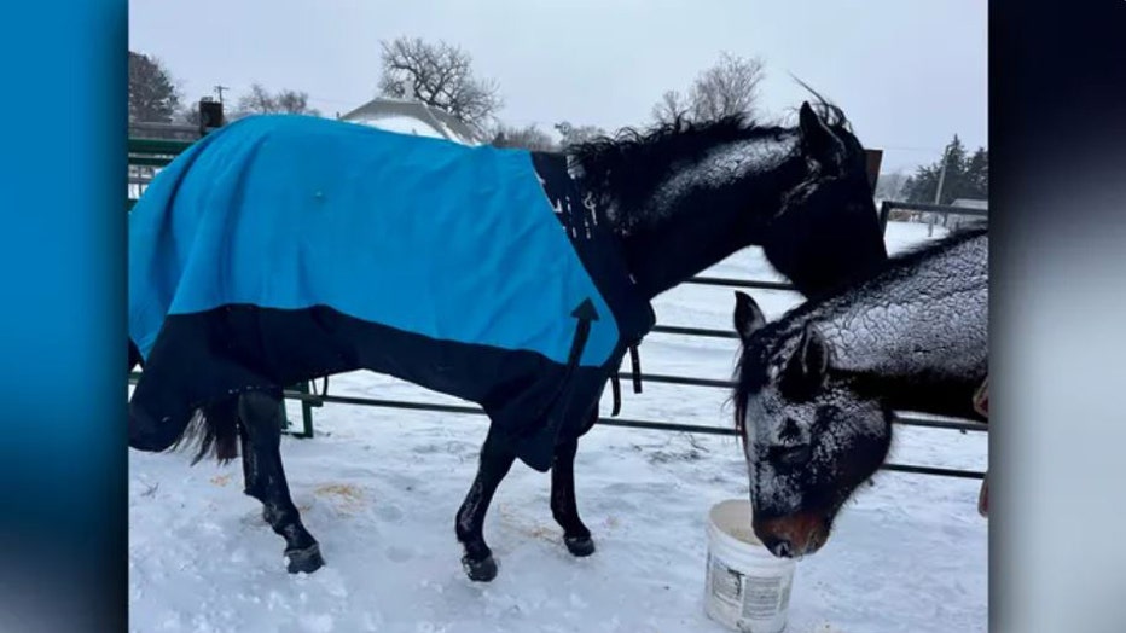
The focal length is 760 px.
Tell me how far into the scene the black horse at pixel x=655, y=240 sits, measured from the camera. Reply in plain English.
It's 8.7 ft away.
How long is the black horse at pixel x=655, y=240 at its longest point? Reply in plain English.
Roughly 8.8 ft at its longest.
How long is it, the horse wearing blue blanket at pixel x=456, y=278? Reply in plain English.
It comes to about 8.0 ft.
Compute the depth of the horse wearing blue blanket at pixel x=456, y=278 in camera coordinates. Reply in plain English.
It's about 7.9 ft away.
